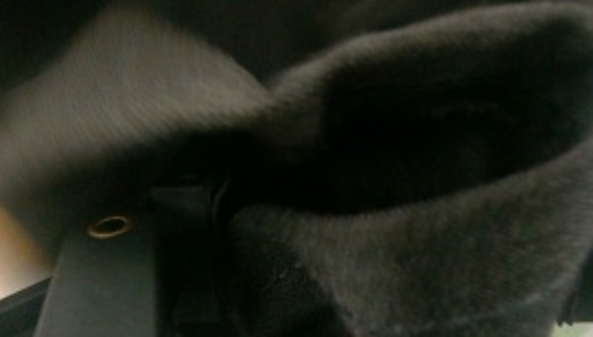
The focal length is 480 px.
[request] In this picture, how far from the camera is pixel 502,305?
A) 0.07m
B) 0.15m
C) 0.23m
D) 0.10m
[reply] A
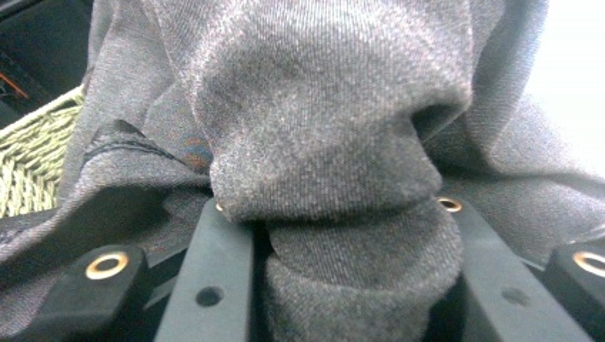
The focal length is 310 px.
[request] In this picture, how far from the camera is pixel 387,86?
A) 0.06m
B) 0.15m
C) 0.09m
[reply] A
